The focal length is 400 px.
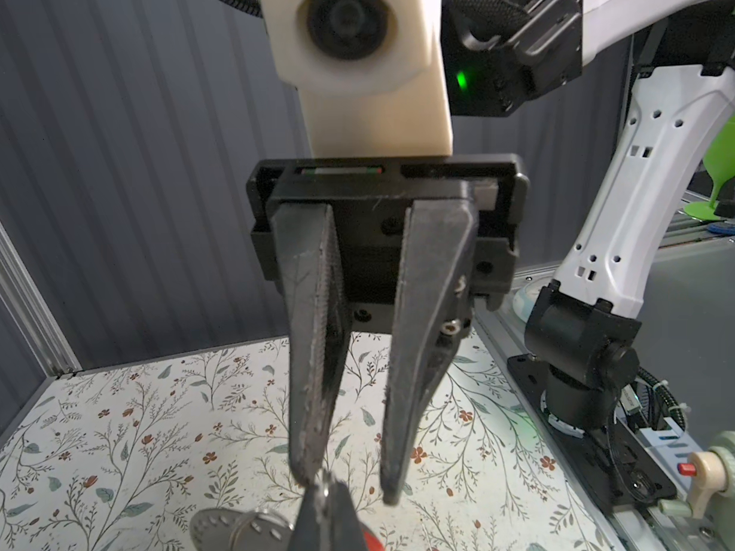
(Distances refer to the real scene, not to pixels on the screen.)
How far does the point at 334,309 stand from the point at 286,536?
0.730 feet

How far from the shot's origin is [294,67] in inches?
3.86

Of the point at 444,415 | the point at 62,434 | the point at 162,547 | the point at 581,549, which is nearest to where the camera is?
the point at 581,549

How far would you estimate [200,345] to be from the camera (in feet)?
2.404

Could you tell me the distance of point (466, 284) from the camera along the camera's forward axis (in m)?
0.145

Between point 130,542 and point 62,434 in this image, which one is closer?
point 130,542

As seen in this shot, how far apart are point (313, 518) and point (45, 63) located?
0.682 m

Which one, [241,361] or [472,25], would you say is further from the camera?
[241,361]

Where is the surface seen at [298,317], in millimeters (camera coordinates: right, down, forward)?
(-21, 12, 118)

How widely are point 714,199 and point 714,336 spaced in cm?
39.6

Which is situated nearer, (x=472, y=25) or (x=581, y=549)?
(x=472, y=25)

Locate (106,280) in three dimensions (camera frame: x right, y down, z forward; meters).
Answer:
(-0.452, 0.008, 0.649)

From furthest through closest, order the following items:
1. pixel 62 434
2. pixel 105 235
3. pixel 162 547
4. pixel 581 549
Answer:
1. pixel 105 235
2. pixel 62 434
3. pixel 162 547
4. pixel 581 549

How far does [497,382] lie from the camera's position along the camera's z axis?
53.3 centimetres

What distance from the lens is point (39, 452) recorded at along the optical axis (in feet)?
1.656

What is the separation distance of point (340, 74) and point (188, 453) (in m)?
0.511

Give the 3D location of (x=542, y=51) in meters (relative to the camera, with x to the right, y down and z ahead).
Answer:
(0.082, -0.100, 0.203)

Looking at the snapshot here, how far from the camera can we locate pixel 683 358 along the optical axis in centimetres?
54.0

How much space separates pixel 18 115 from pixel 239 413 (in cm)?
50.7

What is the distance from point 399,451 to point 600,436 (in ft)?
1.367

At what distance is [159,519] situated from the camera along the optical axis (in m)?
0.414

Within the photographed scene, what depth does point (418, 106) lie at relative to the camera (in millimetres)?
135

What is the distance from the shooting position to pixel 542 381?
515 mm
